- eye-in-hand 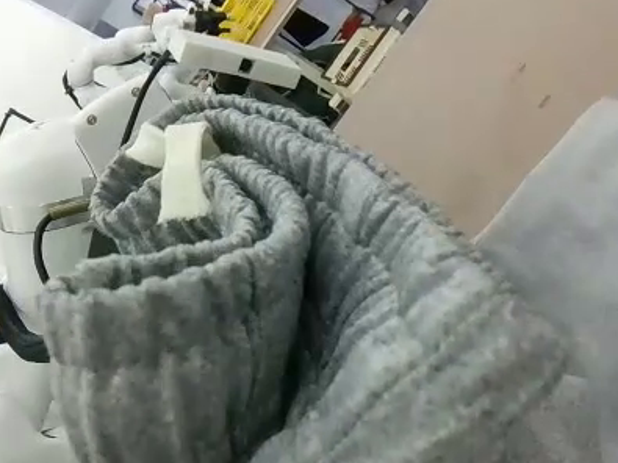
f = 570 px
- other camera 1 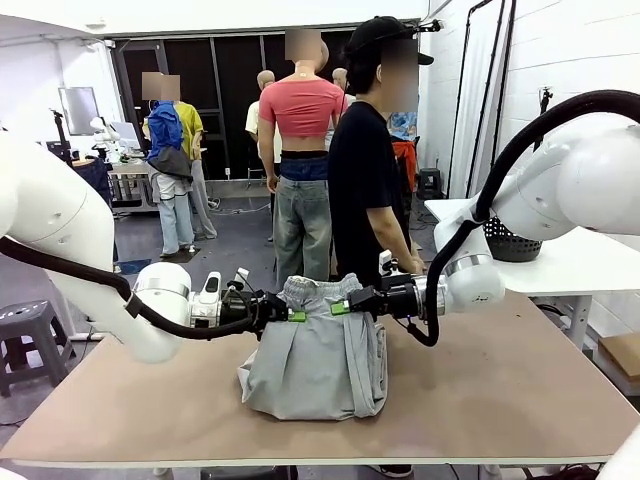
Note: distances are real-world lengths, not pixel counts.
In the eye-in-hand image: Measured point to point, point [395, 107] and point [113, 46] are 1.862 meters apart.
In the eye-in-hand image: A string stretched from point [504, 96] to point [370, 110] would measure 0.258 meters.
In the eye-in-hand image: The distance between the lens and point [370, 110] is 0.670 meters.
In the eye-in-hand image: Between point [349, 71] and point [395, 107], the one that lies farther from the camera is point [349, 71].
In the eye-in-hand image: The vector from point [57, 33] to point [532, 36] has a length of 3.785 meters.
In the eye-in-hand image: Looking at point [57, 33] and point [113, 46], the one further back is point [57, 33].
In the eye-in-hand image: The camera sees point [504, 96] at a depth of 0.428 meters.
